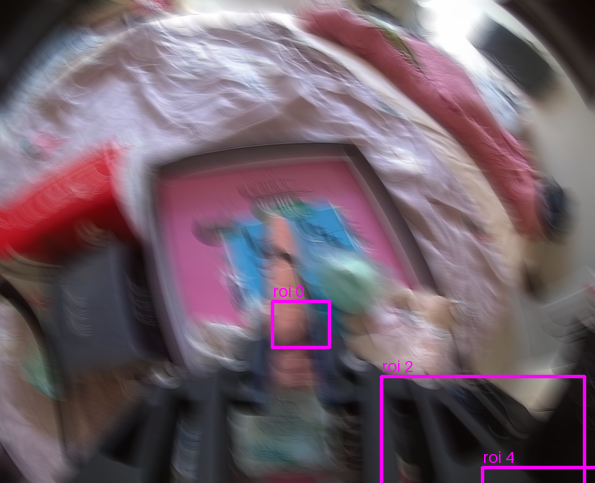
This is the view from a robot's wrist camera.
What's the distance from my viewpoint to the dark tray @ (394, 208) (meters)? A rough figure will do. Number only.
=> 0.22
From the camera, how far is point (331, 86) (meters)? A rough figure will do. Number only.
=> 0.34
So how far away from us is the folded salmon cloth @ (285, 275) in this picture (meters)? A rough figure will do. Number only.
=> 0.11
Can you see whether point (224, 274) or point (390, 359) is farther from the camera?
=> point (224, 274)
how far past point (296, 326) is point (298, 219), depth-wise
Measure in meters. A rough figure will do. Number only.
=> 0.11
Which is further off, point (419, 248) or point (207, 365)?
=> point (419, 248)
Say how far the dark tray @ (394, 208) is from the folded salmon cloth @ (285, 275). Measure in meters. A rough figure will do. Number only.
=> 0.17
